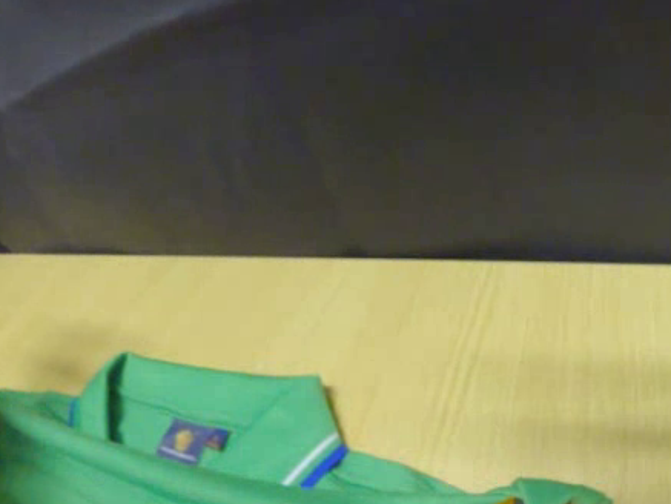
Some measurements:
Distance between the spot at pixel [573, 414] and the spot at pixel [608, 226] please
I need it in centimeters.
11.5 cm.
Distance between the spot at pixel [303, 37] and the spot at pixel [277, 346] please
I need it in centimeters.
17.2 cm.
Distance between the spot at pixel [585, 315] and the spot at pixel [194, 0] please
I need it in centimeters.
27.4 cm.
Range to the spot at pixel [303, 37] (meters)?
0.214 m.
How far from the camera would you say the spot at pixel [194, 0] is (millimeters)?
221 mm.
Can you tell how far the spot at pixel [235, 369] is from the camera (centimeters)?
25.1 cm.
